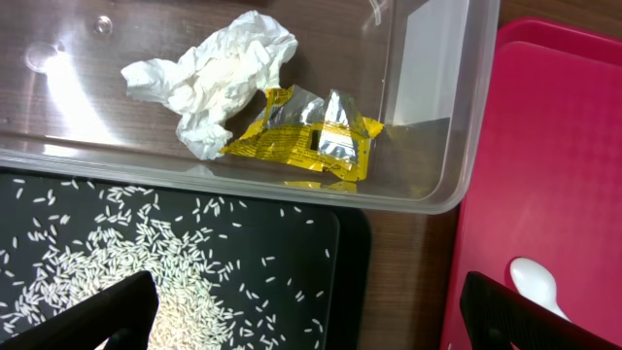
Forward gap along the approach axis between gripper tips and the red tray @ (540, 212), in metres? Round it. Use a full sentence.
Looking down the gripper's axis, the fingertips are behind the red tray @ (540, 212) by 0.17 m.
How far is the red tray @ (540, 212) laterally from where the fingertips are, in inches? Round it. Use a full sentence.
The left/right displacement of the red tray @ (540, 212) relative to the tool tip is 8 in right.
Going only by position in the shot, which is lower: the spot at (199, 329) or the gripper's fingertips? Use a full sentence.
The spot at (199, 329) is lower in the shot.
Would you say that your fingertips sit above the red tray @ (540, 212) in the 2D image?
No.
